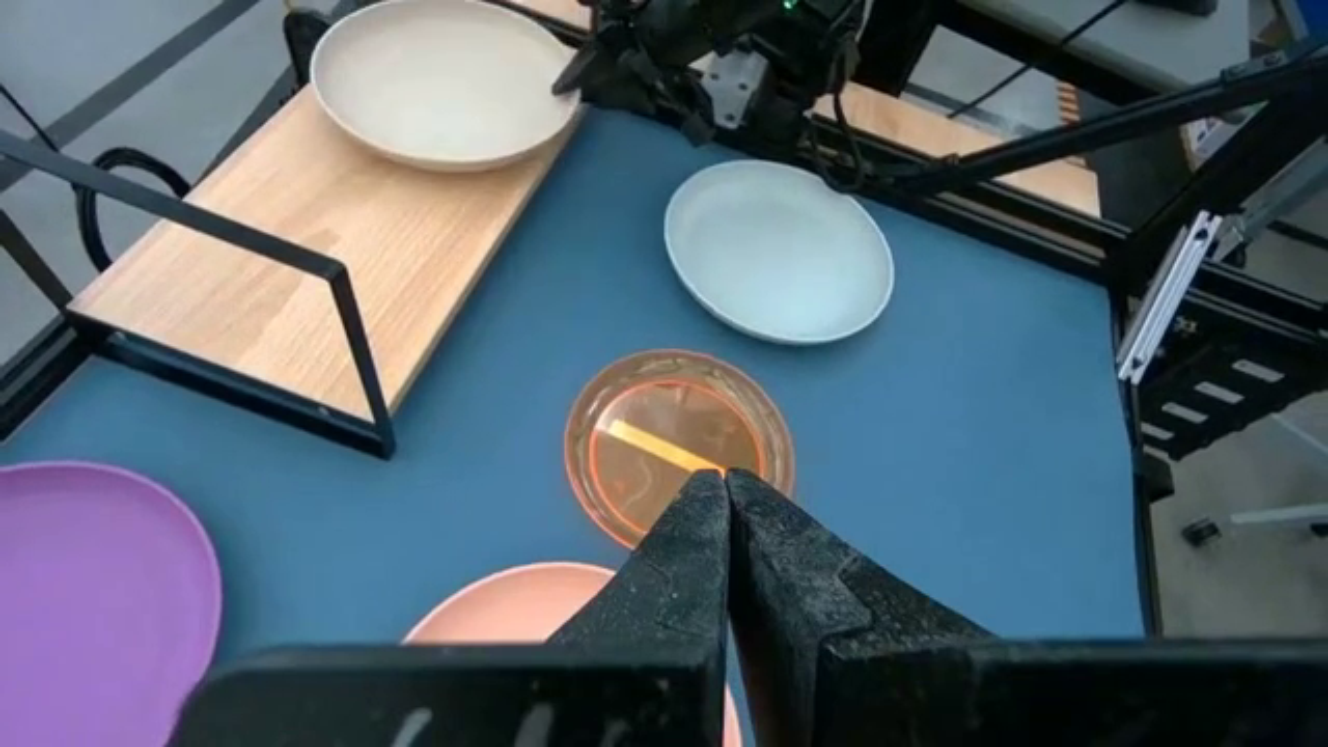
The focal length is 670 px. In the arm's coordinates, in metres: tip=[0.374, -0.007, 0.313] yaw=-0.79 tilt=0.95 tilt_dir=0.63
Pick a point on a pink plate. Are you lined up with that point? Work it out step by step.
Pink plate: at (509, 611)
Where the gripper would land if lowered straight down: (570, 728)
Offset right in the picture ≈ -0.041 m
Offset up in the picture ≈ 0.059 m
Picture right, in the arm's axes = (cos(yaw), sin(yaw)) = (cos(-0.79), sin(-0.79)) = (0.704, -0.710)
Picture up, in the arm's axes = (-sin(yaw), cos(yaw)) = (0.710, 0.704)
Move = offset right × picture right + offset up × picture up = -0.041 × (0.704, -0.710) + 0.059 × (0.710, 0.704) = (0.013, 0.071) m
Goal = tip + move = (0.374, -0.007) + (0.013, 0.071) = (0.387, 0.064) m
Length of the move = √(0.013² + 0.071²) = 0.072 m
Lined up (within 0.02 m)? 0.072 ≥ 0.02, so no
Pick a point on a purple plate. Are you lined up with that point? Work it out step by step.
Purple plate: at (108, 559)
Where the gripper would land if lowered straight down: (570, 728)
Offset right in the picture ≈ -0.254 m
Offset up in the picture ≈ 0.073 m
Picture right, in the arm's axes = (cos(yaw), sin(yaw)) = (cos(-0.79), sin(-0.79)) = (0.704, -0.710)
Picture up, in the arm's axes = (-sin(yaw), cos(yaw)) = (0.710, 0.704)
Move = offset right × picture right + offset up × picture up = -0.254 × (0.704, -0.710) + 0.073 × (0.710, 0.704) = (-0.127, 0.232) m
Goal = tip + move = (0.374, -0.007) + (-0.127, 0.232) = (0.247, 0.225) m
Length of the move = √((-0.127)² + 0.232²) = 0.264 m
Lined up (within 0.02 m)? 0.264 ≥ 0.02, so no
